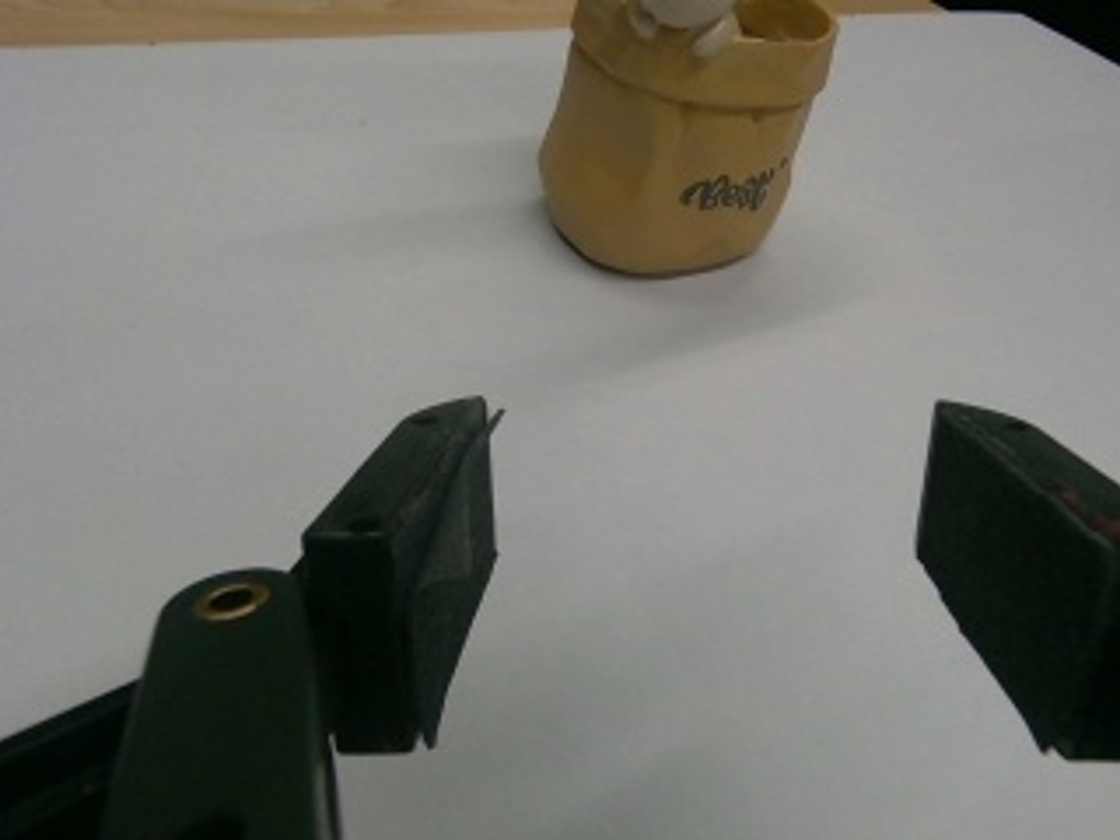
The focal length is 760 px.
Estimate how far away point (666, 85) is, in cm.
20.5
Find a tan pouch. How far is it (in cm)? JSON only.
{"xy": [677, 127], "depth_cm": 21.3}
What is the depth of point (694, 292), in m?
0.253
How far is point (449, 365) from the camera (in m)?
0.206
